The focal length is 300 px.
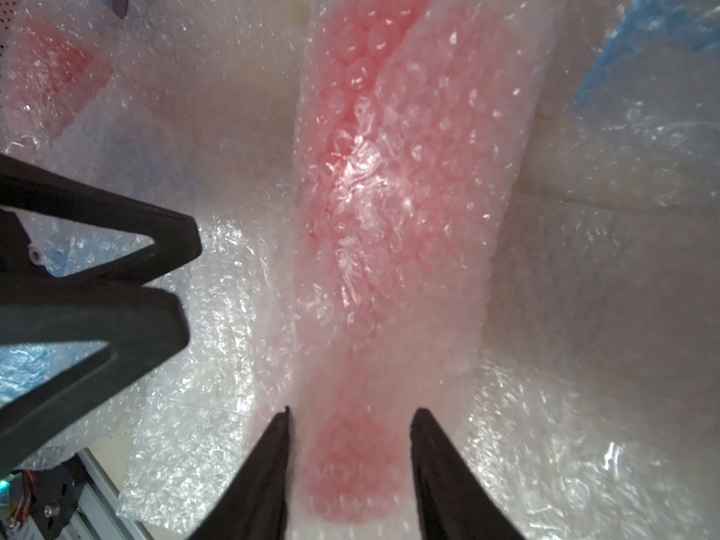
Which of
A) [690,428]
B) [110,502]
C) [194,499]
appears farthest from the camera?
[110,502]

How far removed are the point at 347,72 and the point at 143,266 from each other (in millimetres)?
97

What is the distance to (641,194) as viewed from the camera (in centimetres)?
14.4

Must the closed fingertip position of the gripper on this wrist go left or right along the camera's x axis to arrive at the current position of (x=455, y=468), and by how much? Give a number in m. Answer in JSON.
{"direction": "right", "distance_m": 0.025}

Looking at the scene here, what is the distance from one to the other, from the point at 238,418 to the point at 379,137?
0.609 ft

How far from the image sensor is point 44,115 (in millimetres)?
215

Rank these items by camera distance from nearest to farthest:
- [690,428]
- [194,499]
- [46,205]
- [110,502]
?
1. [46,205]
2. [690,428]
3. [194,499]
4. [110,502]

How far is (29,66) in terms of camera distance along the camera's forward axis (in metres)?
0.214

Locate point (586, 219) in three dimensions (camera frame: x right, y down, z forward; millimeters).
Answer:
(108, -23, 150)

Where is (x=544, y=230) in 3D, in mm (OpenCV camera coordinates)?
(91, -19, 155)

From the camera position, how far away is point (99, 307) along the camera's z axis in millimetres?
64

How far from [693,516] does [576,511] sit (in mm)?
41

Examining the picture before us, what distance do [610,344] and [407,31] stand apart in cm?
15.1

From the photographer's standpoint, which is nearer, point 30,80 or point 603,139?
point 603,139

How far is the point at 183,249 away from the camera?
0.114 meters

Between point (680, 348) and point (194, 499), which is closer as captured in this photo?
point (680, 348)

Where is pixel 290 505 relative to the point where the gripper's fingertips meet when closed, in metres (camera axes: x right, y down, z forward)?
(-0.023, 0.033, 0.018)

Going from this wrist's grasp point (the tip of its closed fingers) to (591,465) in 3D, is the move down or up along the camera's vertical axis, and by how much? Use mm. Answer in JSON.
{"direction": "down", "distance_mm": 33}

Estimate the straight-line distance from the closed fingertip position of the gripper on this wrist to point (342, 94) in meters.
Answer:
0.099

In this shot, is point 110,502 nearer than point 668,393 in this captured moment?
No

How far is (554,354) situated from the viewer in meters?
0.151

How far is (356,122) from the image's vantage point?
90 millimetres

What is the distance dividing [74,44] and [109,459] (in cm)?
31.8

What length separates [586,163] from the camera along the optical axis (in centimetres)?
14.9

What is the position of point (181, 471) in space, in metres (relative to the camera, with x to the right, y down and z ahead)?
(-0.121, 0.126, 0.200)

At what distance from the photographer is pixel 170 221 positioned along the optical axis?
108mm

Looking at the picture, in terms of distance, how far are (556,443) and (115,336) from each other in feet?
0.592
